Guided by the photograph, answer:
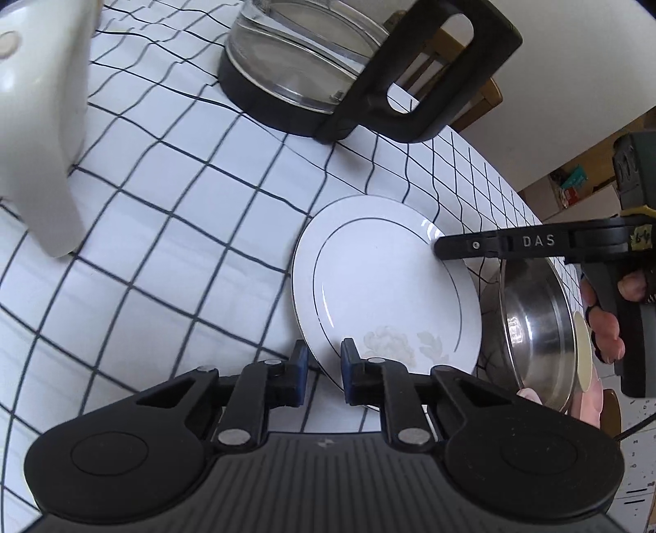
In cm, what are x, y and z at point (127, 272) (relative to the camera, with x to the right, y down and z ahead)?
(-10.2, -0.1, 13.5)

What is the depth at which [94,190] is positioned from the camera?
13.5 centimetres

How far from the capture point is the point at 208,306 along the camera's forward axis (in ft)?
0.501

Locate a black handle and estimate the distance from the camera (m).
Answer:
[372,92], 0.178 m

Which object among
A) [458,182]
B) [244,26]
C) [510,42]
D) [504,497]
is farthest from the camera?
[458,182]

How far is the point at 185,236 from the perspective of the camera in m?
0.157

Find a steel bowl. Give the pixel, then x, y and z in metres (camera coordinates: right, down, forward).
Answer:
(537,328), at (0.257, 0.066, 0.302)

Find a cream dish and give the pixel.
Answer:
[584, 353]

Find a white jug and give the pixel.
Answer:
(37, 135)

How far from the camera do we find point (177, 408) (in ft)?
0.218

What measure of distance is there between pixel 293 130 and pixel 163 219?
0.122 metres

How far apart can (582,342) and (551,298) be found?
0.437 ft

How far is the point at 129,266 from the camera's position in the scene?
137 millimetres

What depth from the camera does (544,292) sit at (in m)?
0.296

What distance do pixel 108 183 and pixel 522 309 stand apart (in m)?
0.410

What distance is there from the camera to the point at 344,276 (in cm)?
19.0

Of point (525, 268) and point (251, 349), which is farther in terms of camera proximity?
point (525, 268)

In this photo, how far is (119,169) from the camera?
0.481ft

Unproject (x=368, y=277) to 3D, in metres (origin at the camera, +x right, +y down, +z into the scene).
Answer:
(0.028, 0.002, 0.198)

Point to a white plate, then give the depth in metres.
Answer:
[386,287], 0.202 metres

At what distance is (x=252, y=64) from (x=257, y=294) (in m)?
0.159

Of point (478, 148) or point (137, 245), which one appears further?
point (478, 148)

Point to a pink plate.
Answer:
(591, 402)
